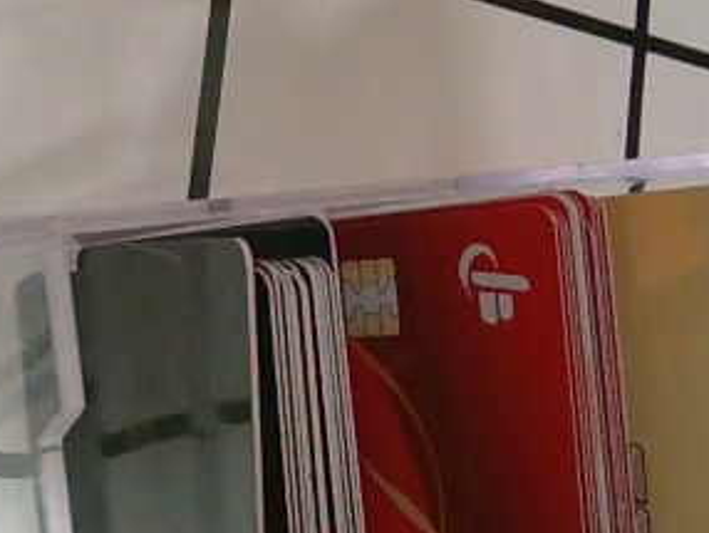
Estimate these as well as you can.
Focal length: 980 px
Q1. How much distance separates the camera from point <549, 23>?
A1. 8.4 in.

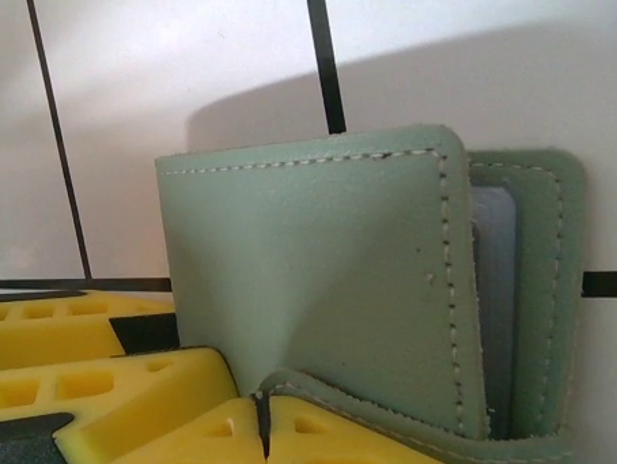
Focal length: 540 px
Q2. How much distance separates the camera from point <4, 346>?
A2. 4.6 in.

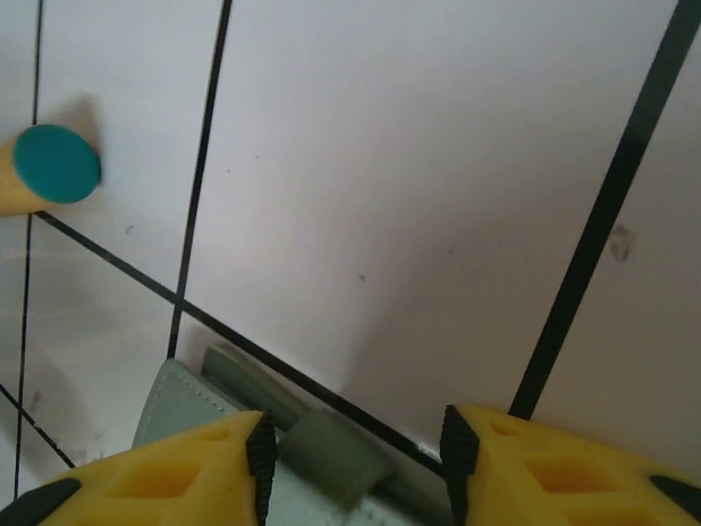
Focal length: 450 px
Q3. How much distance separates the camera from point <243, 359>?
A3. 4.9 in.

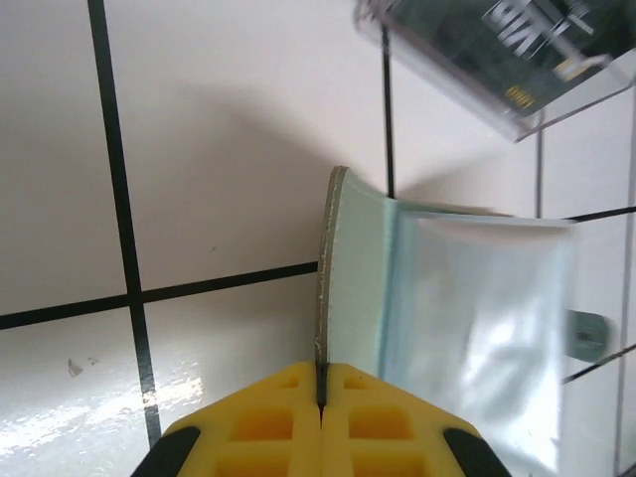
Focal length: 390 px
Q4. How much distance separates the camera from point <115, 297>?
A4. 4.6 in.

